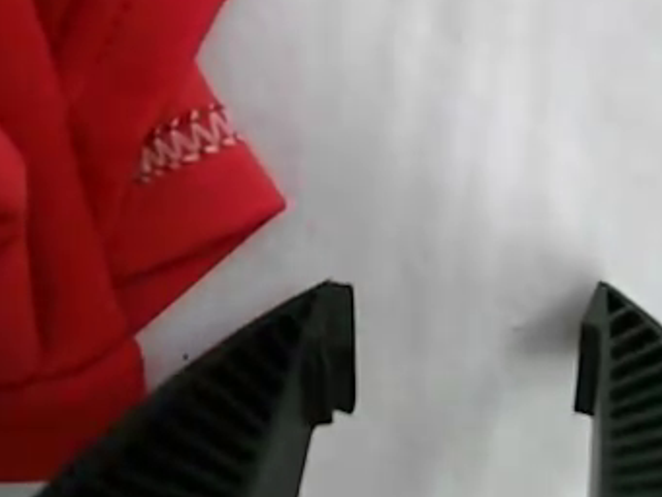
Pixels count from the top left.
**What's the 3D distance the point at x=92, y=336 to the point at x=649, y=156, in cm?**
Close to 8.2cm.

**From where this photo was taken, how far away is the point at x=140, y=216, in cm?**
I'd say 12.3cm.

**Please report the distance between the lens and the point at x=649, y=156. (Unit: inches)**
Looks like 4.6in.

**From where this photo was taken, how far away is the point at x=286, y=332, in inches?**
It's about 4.5in away.

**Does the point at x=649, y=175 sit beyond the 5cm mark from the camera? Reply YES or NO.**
YES

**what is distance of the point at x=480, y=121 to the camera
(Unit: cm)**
Roughly 12.1cm.

